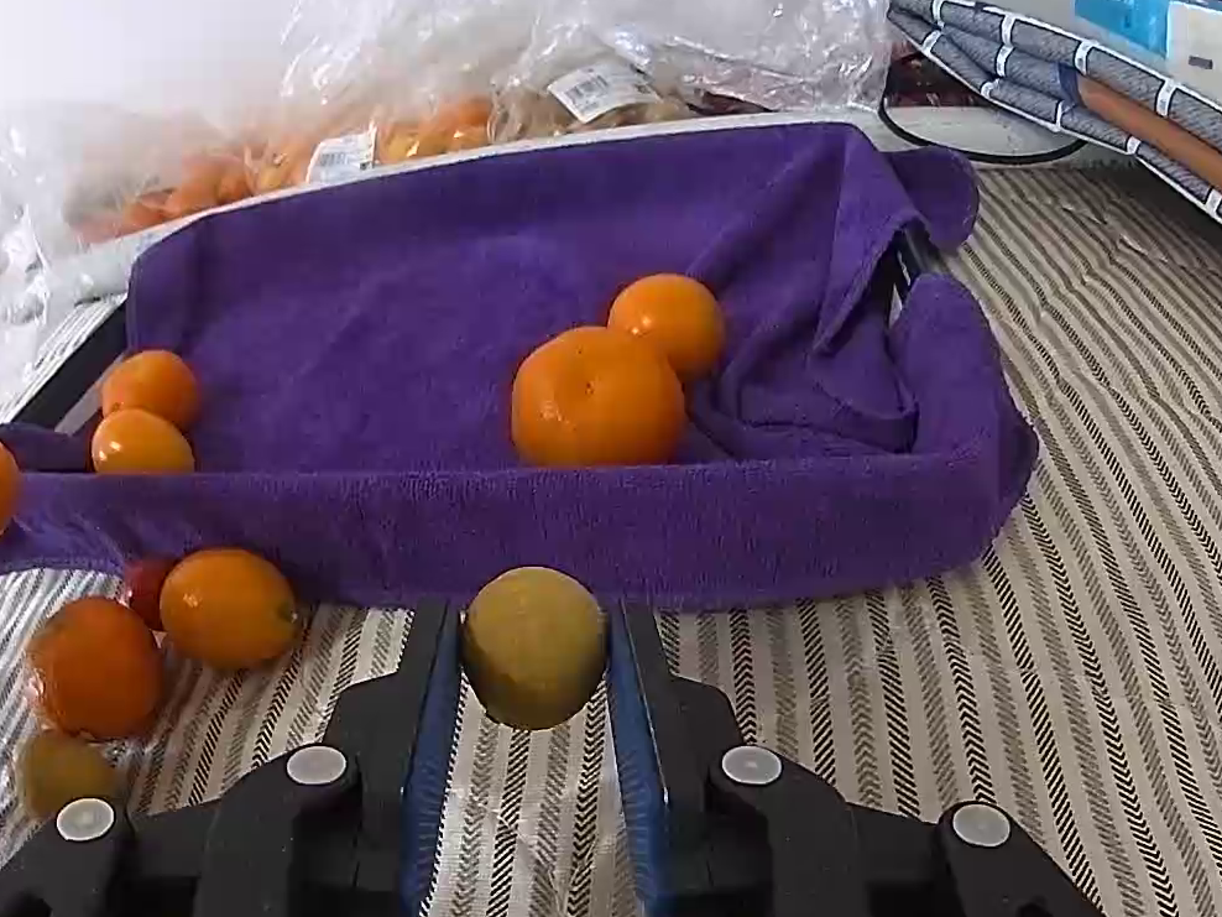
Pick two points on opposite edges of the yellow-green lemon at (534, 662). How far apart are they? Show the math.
Actual size ≈ 2.5 cm
Opposite edges: (534, 568), (534, 730)
Size in pixels = 730 - 568 = 162 px
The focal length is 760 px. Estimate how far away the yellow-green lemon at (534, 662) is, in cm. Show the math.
Distance from the camera = focal length · actual size / size in pixels = 760 · 2.5 / 162 = 11.7 cm
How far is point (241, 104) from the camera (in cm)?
49.9
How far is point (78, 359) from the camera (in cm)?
29.4
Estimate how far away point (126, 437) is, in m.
0.231
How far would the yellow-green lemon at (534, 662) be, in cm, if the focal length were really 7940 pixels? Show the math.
Distance from the camera = focal length · actual size / size in pixels = 7940 · 2.5 / 162 = 122.5 cm
